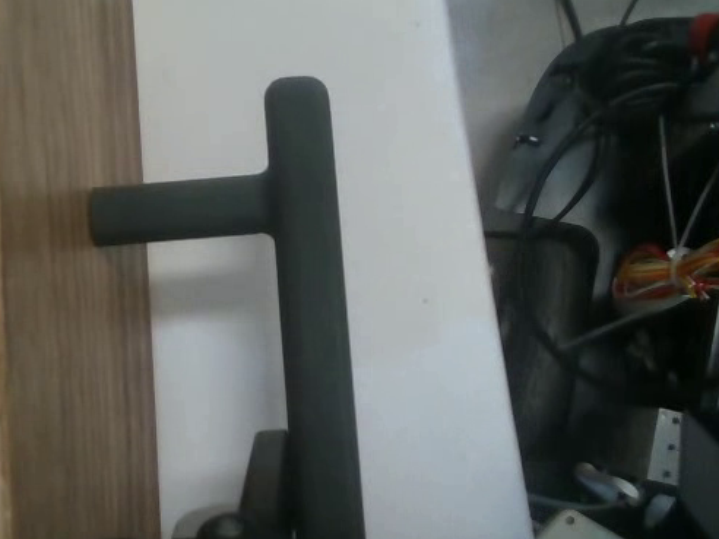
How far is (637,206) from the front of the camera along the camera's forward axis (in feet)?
2.040

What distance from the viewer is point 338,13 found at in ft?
0.923

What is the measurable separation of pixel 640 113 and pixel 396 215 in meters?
0.388

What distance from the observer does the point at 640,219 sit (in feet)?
2.032

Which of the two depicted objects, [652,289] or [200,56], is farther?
[652,289]

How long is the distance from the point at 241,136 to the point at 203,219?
3.94 inches

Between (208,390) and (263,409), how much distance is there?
18 mm

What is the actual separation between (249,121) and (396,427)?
0.343 feet

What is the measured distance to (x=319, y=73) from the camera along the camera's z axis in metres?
0.278

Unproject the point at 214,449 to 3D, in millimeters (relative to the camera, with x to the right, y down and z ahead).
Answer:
(-43, 53, 259)

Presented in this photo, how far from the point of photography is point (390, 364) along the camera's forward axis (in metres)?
0.262

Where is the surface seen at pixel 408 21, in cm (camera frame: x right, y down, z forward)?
(1.5, -7.8, 28.1)

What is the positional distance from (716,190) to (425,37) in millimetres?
337

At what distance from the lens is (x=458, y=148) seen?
0.899ft

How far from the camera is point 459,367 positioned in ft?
0.860

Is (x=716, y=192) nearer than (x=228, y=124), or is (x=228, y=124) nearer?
(x=228, y=124)

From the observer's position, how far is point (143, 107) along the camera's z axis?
278 mm

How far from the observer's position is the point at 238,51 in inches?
11.01

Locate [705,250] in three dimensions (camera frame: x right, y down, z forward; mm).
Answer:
(195, -10, 511)

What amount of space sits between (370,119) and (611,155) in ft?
1.291

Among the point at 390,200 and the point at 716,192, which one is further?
the point at 716,192
